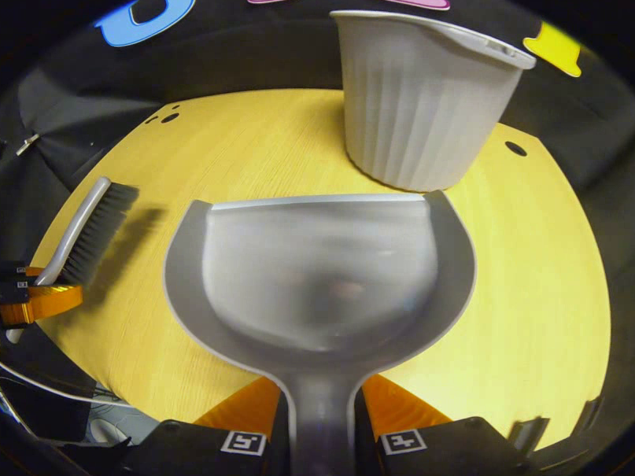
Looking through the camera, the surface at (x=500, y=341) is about 16.0 centimeters away.
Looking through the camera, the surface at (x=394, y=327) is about 15.5 centimeters away.
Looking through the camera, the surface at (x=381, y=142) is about 22.5 centimeters away.
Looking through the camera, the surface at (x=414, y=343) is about 12.6 centimeters away.
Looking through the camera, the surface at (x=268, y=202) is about 19.8 centimeters away.
